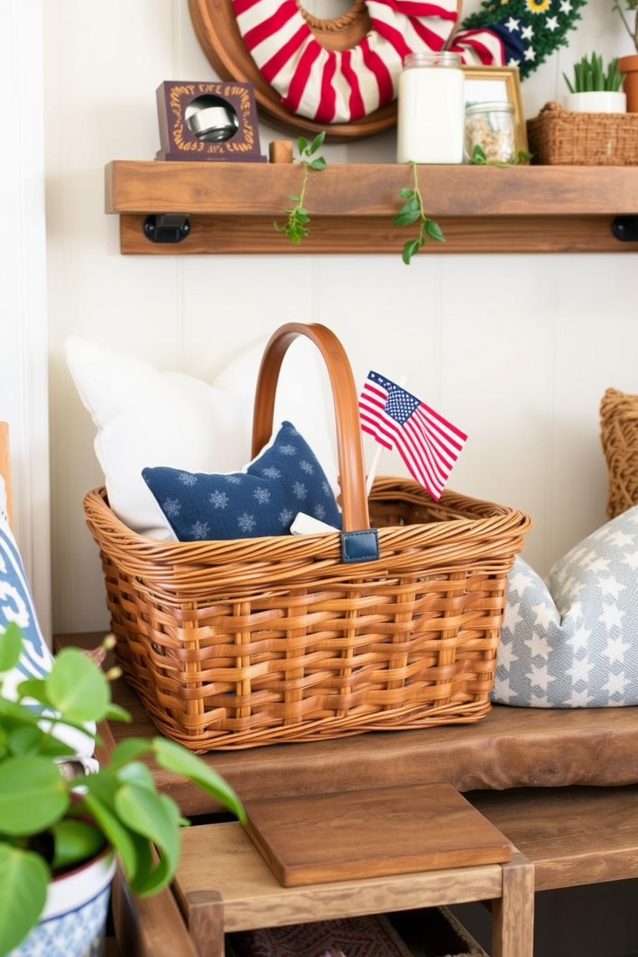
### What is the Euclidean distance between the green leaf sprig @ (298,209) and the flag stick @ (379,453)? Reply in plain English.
Straight line: 0.30 m.

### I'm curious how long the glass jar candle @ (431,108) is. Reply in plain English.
0.13 m end to end.

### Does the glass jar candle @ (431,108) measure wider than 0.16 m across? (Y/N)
N

